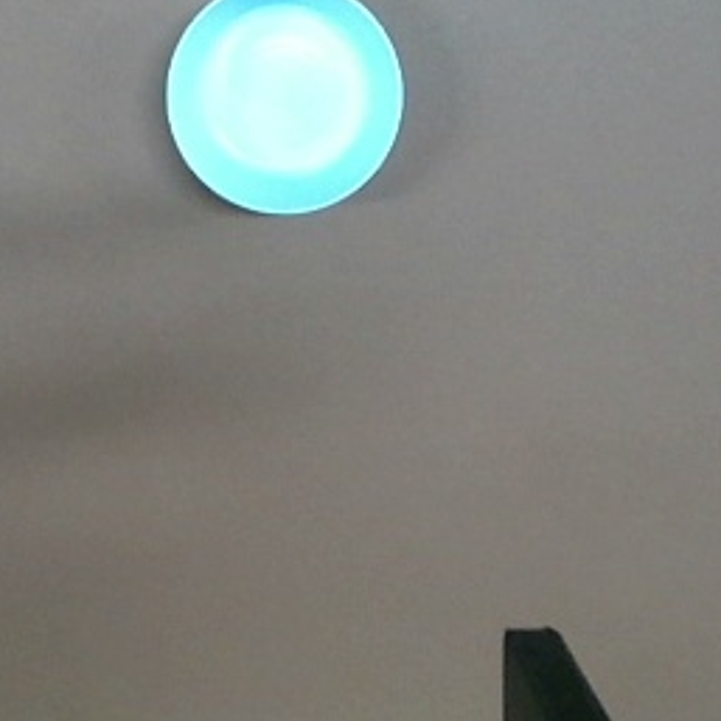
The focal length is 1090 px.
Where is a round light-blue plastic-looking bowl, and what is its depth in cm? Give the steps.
Pixel: (284, 74)
Edges: (169, 96), (402, 96)
Size in the image = 402 - 169 = 233 px
Real size ≈ 12.3 cm
Depth = focal length × real size / size in the image = 1090 × 12.3 / 233 = 57.5 cm
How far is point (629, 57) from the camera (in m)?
0.584
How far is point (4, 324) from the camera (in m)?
0.622
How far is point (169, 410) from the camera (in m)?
0.632
